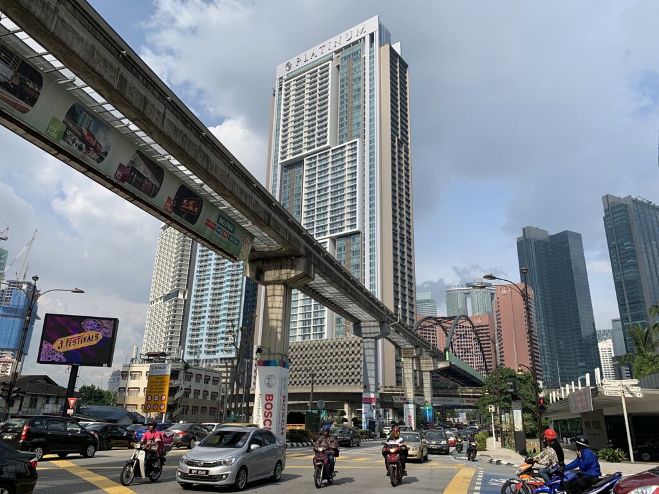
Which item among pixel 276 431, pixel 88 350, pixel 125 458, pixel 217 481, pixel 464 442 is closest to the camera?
pixel 217 481

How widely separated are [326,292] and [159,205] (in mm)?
25685

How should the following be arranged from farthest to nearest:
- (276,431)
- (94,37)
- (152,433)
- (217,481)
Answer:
(276,431), (94,37), (152,433), (217,481)

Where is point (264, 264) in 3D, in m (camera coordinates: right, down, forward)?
(-4.73, 1.27, 34.16)

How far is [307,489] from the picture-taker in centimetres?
1255

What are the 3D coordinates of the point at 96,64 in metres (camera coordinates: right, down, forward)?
(-7.88, -6.15, 15.77)

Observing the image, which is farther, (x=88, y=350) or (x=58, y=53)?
(x=88, y=350)

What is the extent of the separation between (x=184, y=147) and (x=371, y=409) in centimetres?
6622

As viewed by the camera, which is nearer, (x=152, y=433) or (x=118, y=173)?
(x=152, y=433)

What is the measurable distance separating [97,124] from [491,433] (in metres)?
80.4

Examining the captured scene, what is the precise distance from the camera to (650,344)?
48.1m

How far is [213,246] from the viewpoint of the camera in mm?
26156

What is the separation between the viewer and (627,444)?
37062 millimetres

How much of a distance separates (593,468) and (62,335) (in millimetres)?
41553

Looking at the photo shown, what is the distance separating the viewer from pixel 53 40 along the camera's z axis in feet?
47.3

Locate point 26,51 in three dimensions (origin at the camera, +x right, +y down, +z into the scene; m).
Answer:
(-9.70, -6.25, 14.96)

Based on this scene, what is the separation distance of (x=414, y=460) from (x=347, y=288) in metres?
21.9

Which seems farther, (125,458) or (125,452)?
(125,452)

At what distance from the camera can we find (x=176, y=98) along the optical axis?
64.9 feet

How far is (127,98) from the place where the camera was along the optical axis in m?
17.0

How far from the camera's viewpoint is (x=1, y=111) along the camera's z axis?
14227 mm

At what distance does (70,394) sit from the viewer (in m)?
41.2

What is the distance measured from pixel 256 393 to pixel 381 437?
4131cm
